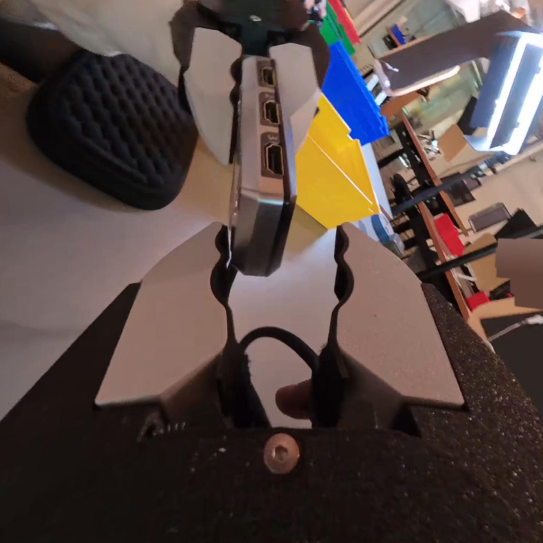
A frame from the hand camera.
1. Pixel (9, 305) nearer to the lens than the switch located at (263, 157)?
no
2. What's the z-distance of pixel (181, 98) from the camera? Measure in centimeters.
16.4 centimeters
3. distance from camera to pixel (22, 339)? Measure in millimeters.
181 millimeters
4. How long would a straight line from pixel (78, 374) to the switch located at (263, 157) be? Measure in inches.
3.0 inches
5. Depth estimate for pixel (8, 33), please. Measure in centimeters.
26.1 centimeters
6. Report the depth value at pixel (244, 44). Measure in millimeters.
179 millimeters
